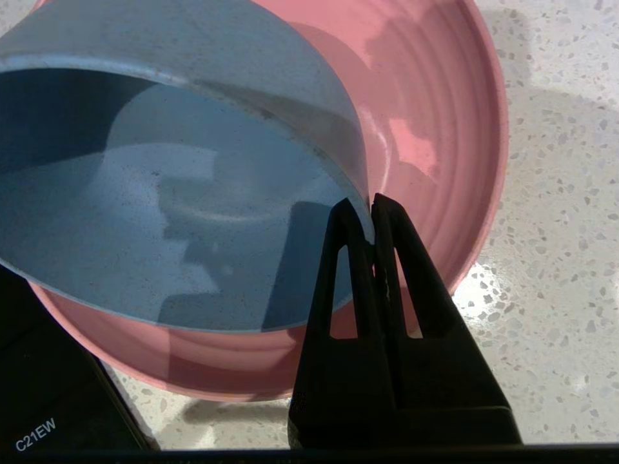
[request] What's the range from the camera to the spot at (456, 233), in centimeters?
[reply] Roughly 15.8 cm from the viewpoint.
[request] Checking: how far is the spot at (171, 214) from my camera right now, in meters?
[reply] The camera is 0.181 m from the spot at (171, 214).
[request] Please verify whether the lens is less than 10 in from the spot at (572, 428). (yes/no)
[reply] yes
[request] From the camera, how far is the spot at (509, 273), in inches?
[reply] The camera is 7.0 in from the spot at (509, 273).
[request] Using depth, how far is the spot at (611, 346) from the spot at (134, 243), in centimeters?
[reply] 20.5 cm or so.
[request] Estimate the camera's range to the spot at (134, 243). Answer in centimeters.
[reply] Roughly 17.4 cm from the viewpoint.
